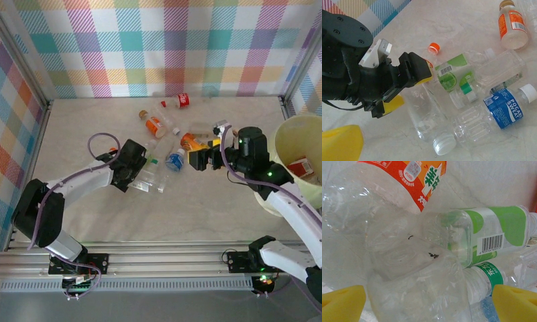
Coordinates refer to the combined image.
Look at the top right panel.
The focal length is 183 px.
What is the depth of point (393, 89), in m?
0.29
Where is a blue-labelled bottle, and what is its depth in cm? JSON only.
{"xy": [503, 108], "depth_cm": 30.4}
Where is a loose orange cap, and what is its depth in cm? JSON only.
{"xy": [435, 48], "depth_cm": 50.8}
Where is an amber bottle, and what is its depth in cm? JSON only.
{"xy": [513, 25], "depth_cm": 40.0}
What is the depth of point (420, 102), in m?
0.36
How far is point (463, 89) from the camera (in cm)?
37.3
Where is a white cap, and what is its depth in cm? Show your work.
Location: (445, 143)
Opposite edges: (435, 151), (453, 136)
Apparent size = √((453 − 435)² + (151 − 136)²) = 23 px
True size ≈ 4.3 cm
Depth = focal length × true size ÷ apparent size = 183 × 4.3 ÷ 23 = 34.2 cm
